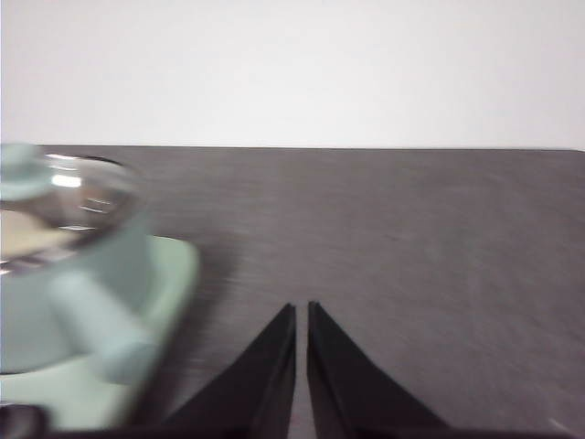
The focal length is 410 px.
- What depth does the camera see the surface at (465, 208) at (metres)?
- 0.558 metres
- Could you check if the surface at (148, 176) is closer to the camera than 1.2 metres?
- Yep
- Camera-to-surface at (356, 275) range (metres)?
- 0.444 metres
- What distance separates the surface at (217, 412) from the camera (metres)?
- 0.070 metres
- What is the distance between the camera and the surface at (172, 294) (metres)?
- 0.345 metres
